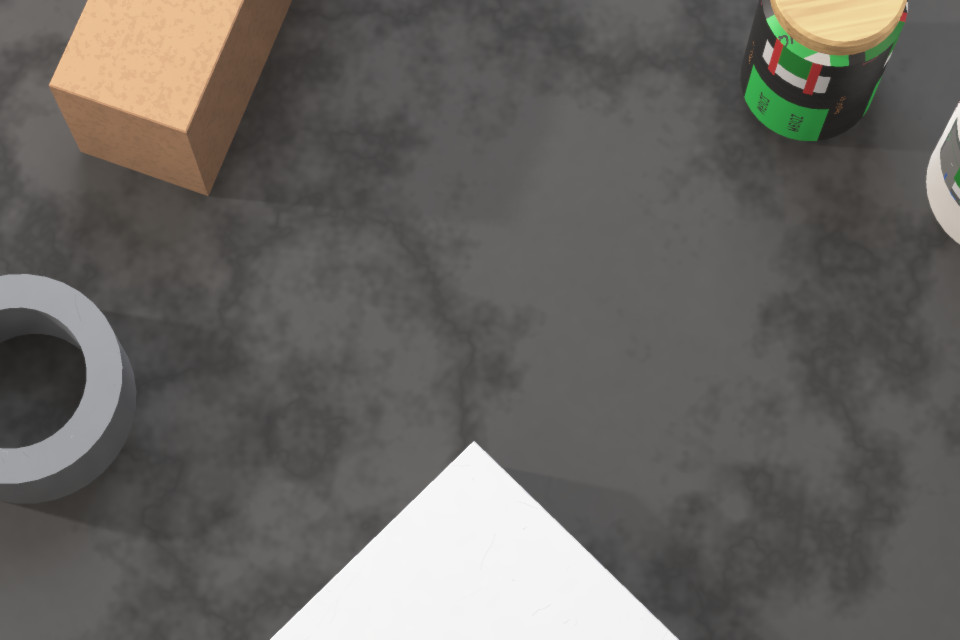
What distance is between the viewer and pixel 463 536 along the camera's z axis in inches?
44.53

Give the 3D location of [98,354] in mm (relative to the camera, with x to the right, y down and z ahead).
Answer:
(-198, 18, 1158)

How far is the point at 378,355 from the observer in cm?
120.7

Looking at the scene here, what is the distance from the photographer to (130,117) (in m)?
1.153

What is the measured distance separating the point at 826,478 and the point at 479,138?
0.881ft

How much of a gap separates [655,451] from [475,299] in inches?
5.07

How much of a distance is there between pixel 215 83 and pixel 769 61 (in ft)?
0.956

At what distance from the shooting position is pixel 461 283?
1219 mm

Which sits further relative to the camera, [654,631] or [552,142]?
[552,142]

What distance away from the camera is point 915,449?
46.88 inches

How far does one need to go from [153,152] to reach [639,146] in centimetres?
26.9

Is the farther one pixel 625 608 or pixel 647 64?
pixel 647 64

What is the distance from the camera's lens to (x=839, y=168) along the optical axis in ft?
4.061

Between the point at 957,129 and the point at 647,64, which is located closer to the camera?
the point at 957,129

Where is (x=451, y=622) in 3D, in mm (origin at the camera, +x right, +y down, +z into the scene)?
(-14, 152, 1118)

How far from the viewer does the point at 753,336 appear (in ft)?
3.968

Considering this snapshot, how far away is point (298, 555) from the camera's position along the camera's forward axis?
1.175 meters

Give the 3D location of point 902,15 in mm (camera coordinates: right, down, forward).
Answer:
(217, -156, 1143)

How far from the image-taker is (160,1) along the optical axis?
116.5 centimetres

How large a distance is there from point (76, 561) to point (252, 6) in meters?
0.309
